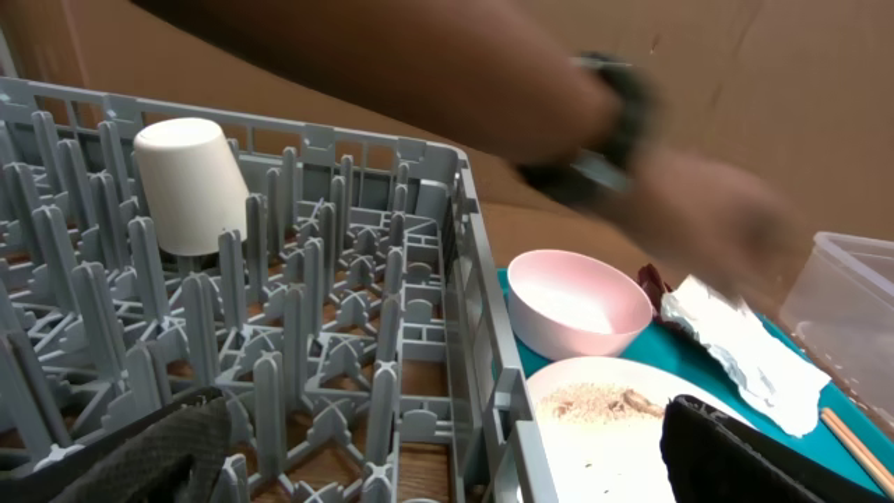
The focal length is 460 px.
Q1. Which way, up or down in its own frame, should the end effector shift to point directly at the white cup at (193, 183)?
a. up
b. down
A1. b

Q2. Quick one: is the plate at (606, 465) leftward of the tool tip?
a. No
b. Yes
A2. a

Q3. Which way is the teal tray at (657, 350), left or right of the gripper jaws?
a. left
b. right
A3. b

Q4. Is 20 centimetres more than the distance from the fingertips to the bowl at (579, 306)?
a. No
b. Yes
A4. a

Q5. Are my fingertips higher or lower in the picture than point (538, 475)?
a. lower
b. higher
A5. b

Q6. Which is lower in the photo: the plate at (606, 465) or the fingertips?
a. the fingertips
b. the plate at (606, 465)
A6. b

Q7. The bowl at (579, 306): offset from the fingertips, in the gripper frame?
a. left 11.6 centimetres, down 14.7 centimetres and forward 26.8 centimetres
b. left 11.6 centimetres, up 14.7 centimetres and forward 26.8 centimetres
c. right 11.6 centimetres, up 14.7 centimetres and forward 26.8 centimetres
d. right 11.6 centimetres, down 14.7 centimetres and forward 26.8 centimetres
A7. d

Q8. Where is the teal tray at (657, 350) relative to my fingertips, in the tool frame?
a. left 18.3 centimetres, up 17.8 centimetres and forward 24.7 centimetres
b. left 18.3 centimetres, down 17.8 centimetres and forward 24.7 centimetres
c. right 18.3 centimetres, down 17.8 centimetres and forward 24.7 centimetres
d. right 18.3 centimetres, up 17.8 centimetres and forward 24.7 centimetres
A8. c

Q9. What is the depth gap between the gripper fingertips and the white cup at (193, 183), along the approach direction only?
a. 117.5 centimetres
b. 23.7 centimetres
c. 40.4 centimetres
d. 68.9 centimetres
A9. b

